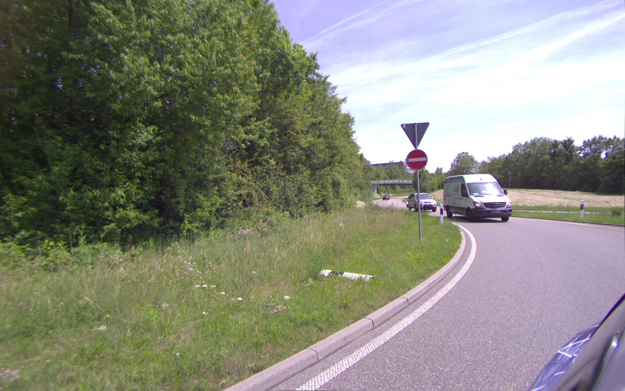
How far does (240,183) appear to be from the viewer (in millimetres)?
14206

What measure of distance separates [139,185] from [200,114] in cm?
258

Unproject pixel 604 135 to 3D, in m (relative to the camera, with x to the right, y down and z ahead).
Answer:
(55.56, -10.21, 60.53)

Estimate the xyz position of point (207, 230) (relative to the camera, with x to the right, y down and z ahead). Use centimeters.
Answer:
(-355, 132, 1139)

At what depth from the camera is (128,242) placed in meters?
8.93

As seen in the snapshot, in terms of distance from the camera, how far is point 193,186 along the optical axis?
36.4 ft

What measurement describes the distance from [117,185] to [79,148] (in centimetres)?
125

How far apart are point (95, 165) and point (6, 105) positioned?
91.2 inches

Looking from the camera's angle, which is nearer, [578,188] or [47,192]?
[47,192]

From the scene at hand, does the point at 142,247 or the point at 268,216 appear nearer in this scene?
the point at 142,247

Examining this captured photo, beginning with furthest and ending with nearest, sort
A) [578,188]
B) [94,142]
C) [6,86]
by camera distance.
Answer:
[578,188], [94,142], [6,86]

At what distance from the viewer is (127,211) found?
8778mm

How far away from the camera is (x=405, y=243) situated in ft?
29.7

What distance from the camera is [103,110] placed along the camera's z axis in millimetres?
9102

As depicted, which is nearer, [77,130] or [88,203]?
[88,203]

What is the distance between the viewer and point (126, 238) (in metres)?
8.87

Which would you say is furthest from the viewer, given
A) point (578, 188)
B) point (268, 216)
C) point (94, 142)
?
point (578, 188)

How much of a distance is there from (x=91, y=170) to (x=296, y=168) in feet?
47.5

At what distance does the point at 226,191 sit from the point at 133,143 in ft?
14.9

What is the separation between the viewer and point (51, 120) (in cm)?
851

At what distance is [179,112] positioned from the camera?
9.38 m

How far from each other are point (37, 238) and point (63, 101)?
3702 millimetres

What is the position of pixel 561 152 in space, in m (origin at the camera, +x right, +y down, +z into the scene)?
(52.34, -7.87, 66.76)
